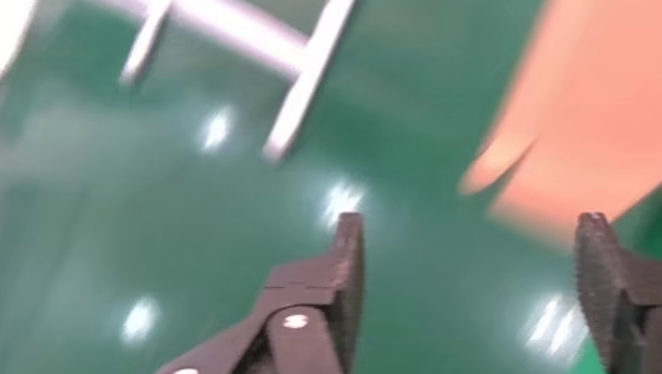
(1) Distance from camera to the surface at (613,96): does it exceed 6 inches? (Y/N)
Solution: Y
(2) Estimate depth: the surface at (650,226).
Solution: Approximately 12.5 inches.
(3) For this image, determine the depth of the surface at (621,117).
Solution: Roughly 14.0 inches.
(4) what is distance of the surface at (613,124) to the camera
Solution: The surface at (613,124) sits about 14.1 inches away.
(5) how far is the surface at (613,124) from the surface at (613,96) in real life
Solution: Roughly 0.7 inches in a straight line.
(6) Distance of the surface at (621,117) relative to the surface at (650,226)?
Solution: Best guess: 2.8 inches.
